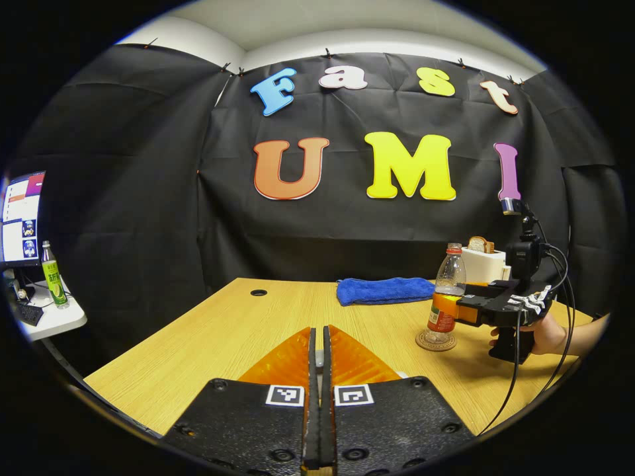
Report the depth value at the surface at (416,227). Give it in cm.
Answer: 68 cm
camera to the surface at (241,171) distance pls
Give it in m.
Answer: 0.80 m
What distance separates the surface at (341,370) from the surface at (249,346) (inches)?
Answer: 12 in
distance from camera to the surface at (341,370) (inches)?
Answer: 3 in
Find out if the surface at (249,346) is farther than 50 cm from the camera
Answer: nope
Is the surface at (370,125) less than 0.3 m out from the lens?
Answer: nope
